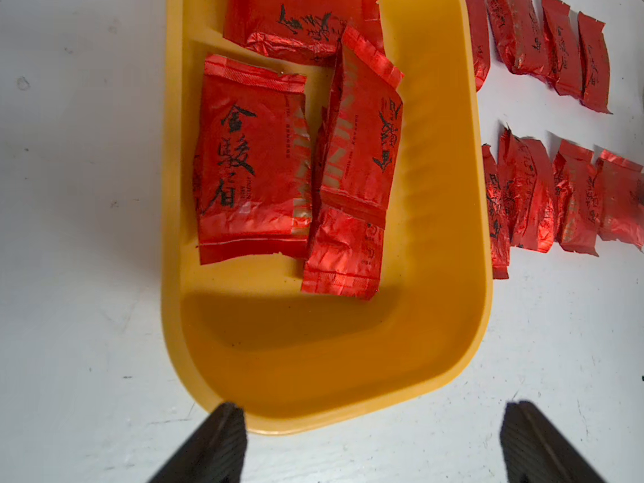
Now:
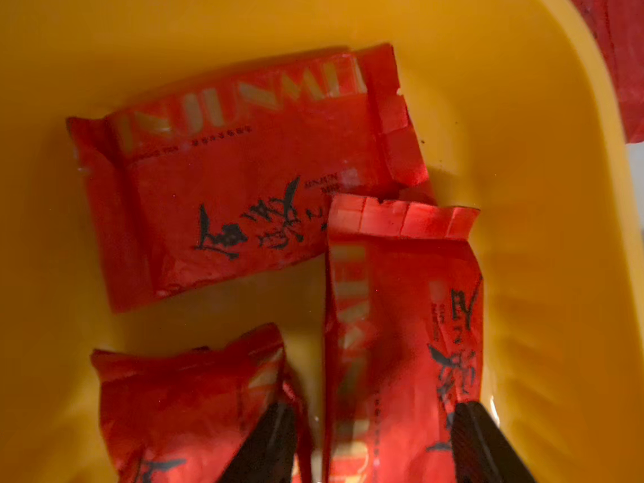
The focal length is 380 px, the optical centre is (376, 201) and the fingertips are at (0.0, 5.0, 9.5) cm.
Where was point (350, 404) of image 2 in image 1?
[345, 112]
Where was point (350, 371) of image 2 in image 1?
[346, 98]
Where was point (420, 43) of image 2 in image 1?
out of view
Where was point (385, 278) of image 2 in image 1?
[363, 77]
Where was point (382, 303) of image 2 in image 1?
[361, 85]
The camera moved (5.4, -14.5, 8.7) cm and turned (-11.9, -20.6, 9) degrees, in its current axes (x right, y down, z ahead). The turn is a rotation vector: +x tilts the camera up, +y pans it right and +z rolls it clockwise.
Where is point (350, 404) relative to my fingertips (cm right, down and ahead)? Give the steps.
In image 1: (345, 112)
Lens distortion: small
Without the rotation = (345, 112) rotated by (11.9, 20.6, -9) degrees = (465, 14)
Shift in y = 14 - 404 = -390 px
Pixels from centre = 14 - 201 = -187 px
Depth = (focal length × move down - pixels from centre × move ahead) / shift = (380 × (-14.5) - (-187) × 8.7) / (-390) = (-5510 - (-1626.9)) / (-390) = -3883.1 / (-390) = 10.0 cm
Right of the camera ≈ -0.7 cm
Down from the camera ≈ 5.0 cm
Offset = (right, down, depth) - fingertips = (-0.7, 5.0, 10.0) - (0.0, 5.0, 9.5) = (-0.7, 0.0, 0.5) cm
If I closed now, would that point be between the fingertips? yes
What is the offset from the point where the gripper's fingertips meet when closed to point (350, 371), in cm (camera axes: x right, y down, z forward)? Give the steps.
In image 1: (346, 98)
Lens distortion: small
Without the rotation = (346, 98) rotated by (11.9, 20.6, -9) degrees = (464, -3)
Shift in y = -3 - 371 = -374 px
Pixels from centre = -3 - 201 = -204 px
Depth = (focal length × move down - pixels from centre × move ahead) / shift = (380 × (-14.5) - (-204) × 8.7) / (-374) = (-5510 - (-1774.8)) / (-374) = -3735.2 / (-374) = 10.0 cm
Right of the camera ≈ -0.7 cm
Down from the camera ≈ 4.2 cm
Offset = (right, down, depth) - fingertips = (-0.7, 4.2, 10.0) - (0.0, 5.0, 9.5) = (-0.7, -0.8, 0.5) cm
If I closed now, would that point be between the fingertips? maybe
